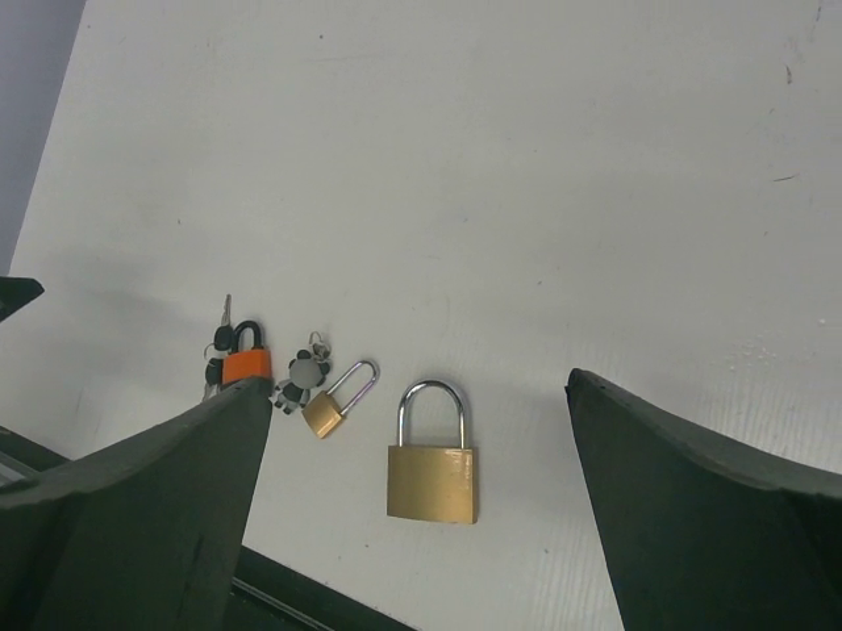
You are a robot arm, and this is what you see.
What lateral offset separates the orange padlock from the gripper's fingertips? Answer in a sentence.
Centering the tool tip on the orange padlock calls for a sideways translation of 0.143 m to the left.

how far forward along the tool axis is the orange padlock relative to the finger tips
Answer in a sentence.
The gripper's remaining advance to be level with the orange padlock is 0.170 m.

